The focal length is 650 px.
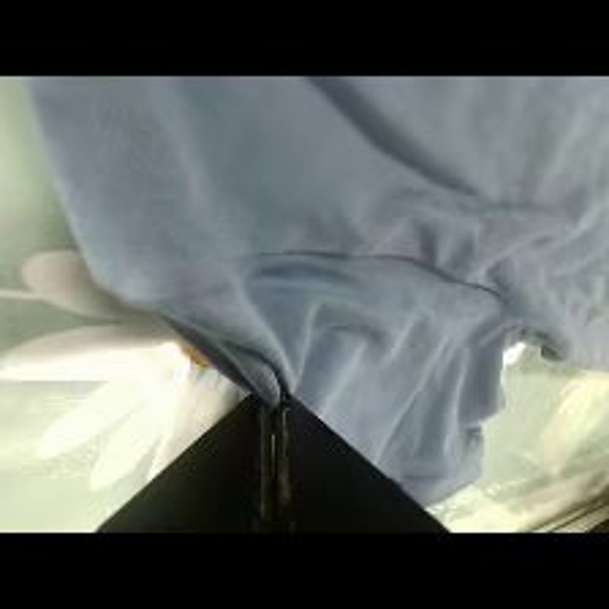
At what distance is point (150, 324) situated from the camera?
16.0 cm

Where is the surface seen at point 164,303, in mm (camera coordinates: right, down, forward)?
(-28, -3, 156)

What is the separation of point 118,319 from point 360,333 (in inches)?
3.40

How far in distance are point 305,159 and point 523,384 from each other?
0.22 m

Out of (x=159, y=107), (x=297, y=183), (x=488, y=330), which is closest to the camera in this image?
(x=159, y=107)

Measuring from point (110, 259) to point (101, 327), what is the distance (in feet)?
0.06

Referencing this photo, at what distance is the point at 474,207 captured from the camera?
0.717 feet

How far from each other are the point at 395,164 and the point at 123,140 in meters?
0.09

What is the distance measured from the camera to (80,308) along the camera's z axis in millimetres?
146

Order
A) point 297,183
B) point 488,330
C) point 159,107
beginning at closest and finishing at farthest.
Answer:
point 159,107 → point 297,183 → point 488,330

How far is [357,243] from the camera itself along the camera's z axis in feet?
0.63

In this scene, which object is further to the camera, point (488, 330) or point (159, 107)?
point (488, 330)

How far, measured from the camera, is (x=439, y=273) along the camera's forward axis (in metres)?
0.23

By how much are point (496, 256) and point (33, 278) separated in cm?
16.7

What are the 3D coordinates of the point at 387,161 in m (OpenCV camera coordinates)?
(0.029, -0.043, 0.184)

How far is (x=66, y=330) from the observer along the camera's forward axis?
0.481 feet

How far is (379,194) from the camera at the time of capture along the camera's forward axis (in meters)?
0.19

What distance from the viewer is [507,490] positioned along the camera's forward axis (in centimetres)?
40.4

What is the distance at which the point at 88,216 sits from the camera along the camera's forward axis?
0.14 m

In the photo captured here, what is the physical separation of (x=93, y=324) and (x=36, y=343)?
0.043ft

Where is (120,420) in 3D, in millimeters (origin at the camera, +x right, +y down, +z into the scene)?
(-42, 27, 170)

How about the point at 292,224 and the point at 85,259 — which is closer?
the point at 85,259
